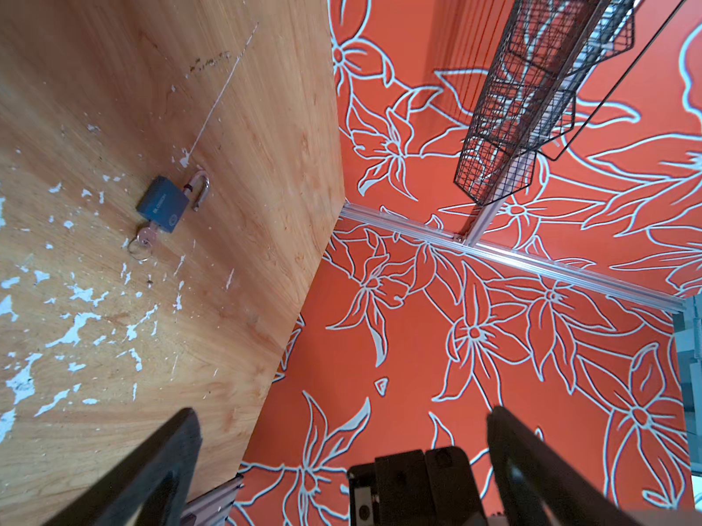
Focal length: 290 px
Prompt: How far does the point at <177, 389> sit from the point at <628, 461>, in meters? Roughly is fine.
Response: The vector from the point at <628, 461> to the point at <177, 389> has a length of 0.92 meters.

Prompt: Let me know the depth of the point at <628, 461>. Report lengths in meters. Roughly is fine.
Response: The point at <628, 461> has a depth from the camera of 0.68 meters.

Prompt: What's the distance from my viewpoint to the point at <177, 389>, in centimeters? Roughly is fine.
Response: Measured from the camera, the point at <177, 389> is 36 centimeters away.

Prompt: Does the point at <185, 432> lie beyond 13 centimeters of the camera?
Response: No

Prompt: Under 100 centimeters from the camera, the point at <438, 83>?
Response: Yes

